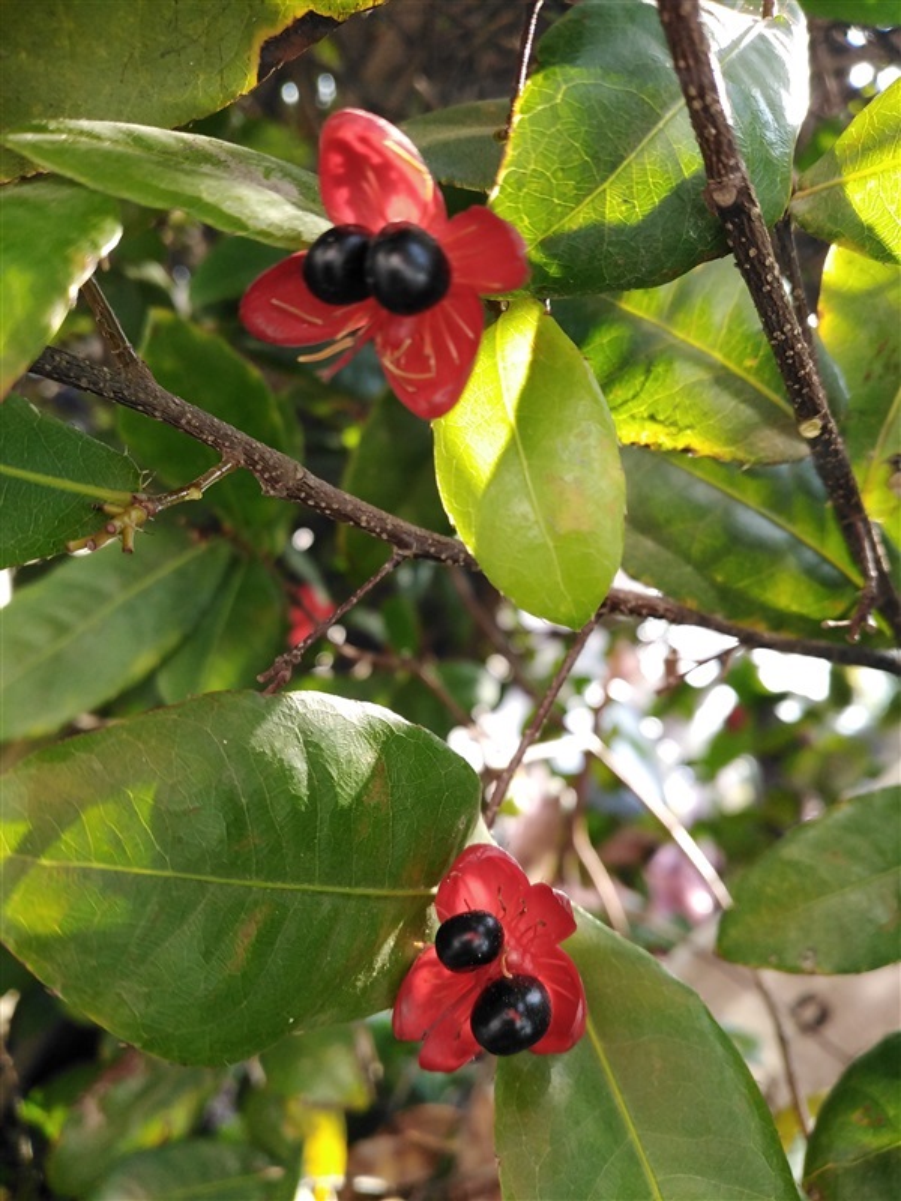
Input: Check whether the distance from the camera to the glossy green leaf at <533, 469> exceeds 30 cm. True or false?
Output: False
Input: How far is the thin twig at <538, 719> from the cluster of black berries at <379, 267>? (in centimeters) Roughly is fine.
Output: 7 cm
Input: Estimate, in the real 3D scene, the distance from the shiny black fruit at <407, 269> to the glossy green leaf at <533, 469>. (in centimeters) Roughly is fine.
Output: 3 cm
